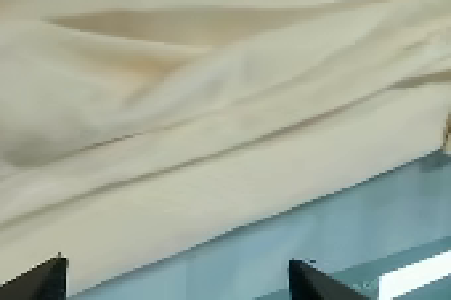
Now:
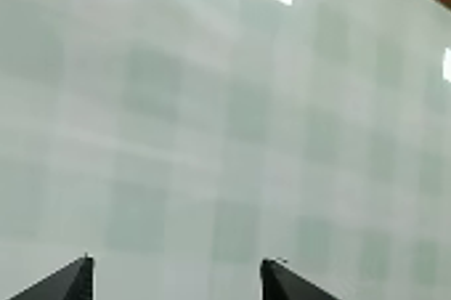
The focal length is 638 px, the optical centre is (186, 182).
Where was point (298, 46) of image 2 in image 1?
out of view
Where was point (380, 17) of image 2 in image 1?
out of view
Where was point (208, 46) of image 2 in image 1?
out of view
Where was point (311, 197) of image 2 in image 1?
out of view
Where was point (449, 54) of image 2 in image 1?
out of view
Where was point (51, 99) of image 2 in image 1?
out of view
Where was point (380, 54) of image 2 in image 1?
out of view
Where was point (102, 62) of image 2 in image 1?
out of view
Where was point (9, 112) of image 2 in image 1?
out of view
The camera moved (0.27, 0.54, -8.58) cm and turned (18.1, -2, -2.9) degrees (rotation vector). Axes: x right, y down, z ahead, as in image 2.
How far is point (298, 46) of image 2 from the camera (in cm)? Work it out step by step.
Same point in image 1: out of view, so can't triangulate
Depth ≈ 45.3 cm
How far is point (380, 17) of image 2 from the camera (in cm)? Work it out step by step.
Same point in image 1: out of view, so can't triangulate
Depth ≈ 52.3 cm
